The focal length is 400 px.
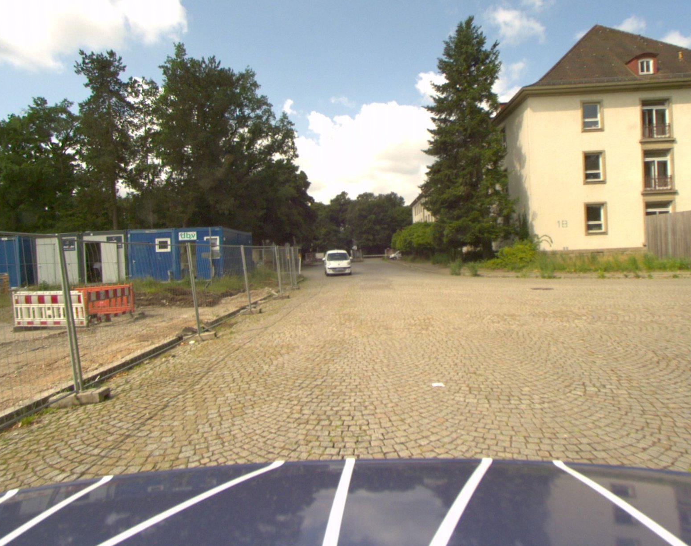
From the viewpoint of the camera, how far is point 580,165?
2689 centimetres

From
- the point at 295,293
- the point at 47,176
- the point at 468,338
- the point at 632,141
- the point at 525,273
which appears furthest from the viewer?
the point at 47,176

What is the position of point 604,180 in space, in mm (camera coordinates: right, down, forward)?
(17511, -6278, 26821)

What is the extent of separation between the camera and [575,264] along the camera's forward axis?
20479mm

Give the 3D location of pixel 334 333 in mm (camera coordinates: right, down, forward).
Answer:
(-221, 1266, 8616)

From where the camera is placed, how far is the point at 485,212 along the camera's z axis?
27.3 meters

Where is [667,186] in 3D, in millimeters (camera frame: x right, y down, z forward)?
(21806, -5843, 26788)

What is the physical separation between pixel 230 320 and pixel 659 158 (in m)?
30.3

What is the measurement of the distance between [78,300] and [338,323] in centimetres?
728

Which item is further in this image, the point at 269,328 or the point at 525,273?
the point at 525,273

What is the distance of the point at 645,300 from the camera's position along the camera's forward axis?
10.8 meters

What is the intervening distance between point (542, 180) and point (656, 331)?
73.1ft

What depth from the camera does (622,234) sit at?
2703cm

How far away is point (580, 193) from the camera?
88.6ft

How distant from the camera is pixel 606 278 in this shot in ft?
58.5

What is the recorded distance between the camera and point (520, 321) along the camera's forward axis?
8.55 metres

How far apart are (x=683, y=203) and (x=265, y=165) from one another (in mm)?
36069

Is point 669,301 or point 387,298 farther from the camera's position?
point 387,298

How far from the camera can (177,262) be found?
20676 millimetres

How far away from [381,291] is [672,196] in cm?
2400

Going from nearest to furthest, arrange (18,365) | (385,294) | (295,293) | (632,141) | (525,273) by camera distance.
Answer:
(18,365)
(385,294)
(295,293)
(525,273)
(632,141)

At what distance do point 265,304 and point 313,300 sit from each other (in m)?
1.73

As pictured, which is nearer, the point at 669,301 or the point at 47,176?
the point at 669,301
